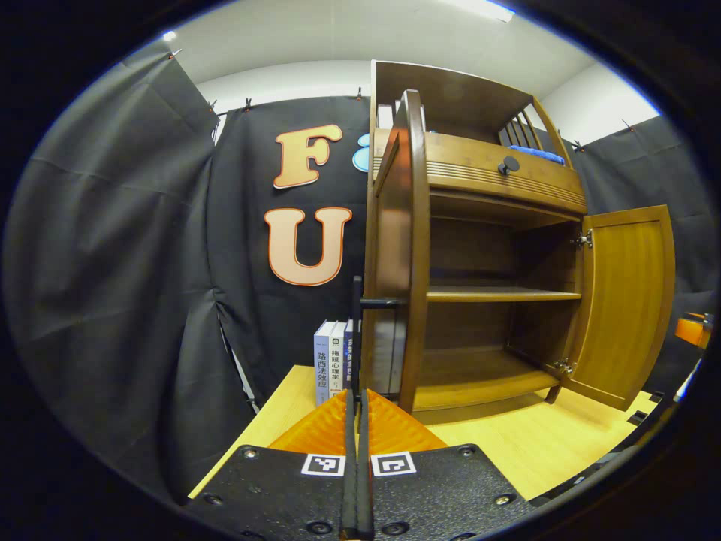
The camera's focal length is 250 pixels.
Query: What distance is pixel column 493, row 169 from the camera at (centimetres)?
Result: Approx. 40.8 cm.
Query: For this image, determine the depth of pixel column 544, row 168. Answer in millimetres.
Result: Approx. 403 mm.
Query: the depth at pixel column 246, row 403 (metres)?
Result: Approx. 0.827 m.
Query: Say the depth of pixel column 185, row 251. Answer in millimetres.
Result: Approx. 656 mm.
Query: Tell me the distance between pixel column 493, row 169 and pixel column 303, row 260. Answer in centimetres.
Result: Approx. 69.2 cm.
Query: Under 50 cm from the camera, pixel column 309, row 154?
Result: Nope.
